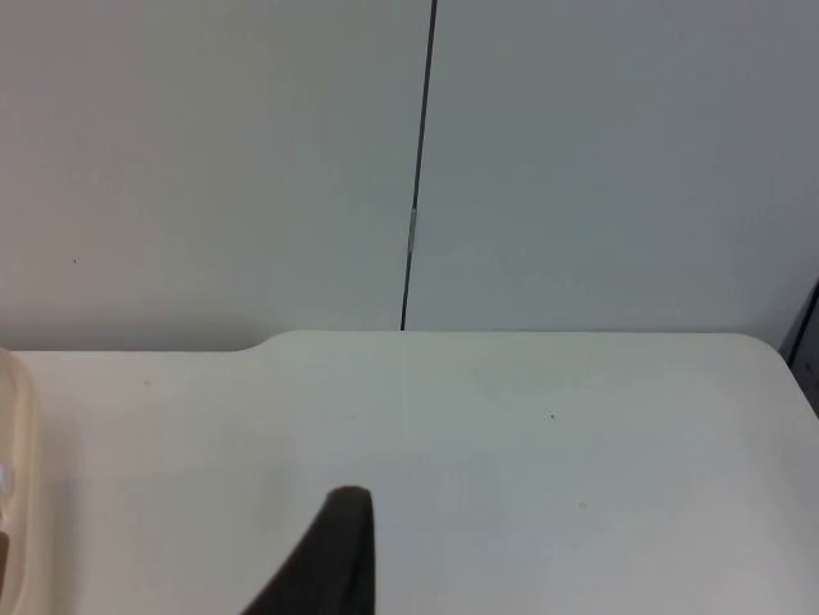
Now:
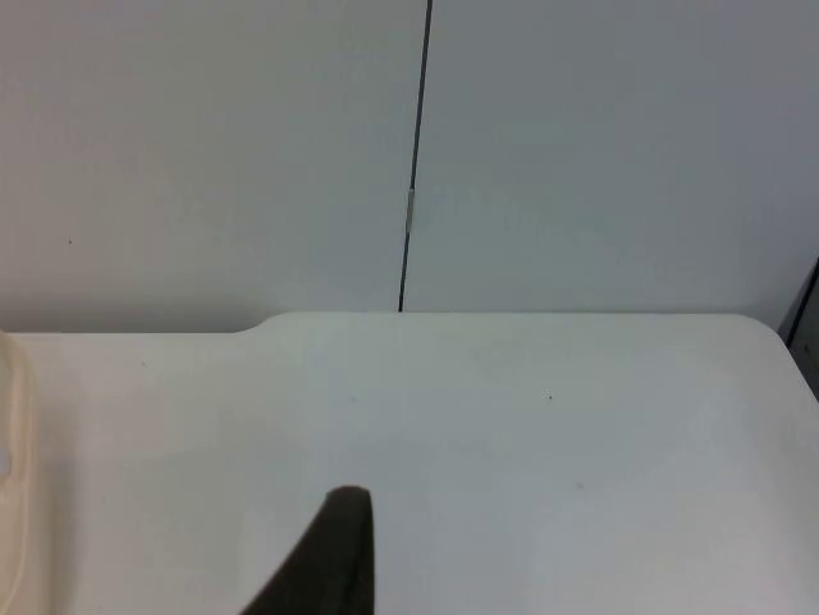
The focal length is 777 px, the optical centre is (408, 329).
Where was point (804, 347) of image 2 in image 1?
[805, 365]
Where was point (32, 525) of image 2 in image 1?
[34, 543]
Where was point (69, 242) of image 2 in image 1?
[74, 261]
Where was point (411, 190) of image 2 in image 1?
[413, 209]
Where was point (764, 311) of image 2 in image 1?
[766, 331]
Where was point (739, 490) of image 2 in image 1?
[741, 509]
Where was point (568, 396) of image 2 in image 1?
[570, 415]
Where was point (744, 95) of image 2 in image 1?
[743, 116]
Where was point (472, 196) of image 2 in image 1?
[474, 215]
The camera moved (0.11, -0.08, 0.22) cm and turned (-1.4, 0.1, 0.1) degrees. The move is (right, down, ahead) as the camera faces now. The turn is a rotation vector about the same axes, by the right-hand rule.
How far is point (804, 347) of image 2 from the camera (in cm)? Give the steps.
Same point in image 1: (805, 365)
Lens distortion: small
With the camera's turn undone = (805, 365) rotated by (1.4, -0.1, -0.1) degrees = (803, 345)
Disparity in y = 345 - 347 = -2 px, too small to triangulate
Estimated depth ≈ 84.4 cm
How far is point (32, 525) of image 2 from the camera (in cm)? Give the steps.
Same point in image 1: (34, 543)
Lens distortion: small
With the camera's turn undone = (34, 543) rotated by (1.4, -0.1, -0.1) degrees = (35, 524)
Disparity in x = 35 - 32 = 3 px, too small to triangulate
Estimated depth ≈ 43.7 cm
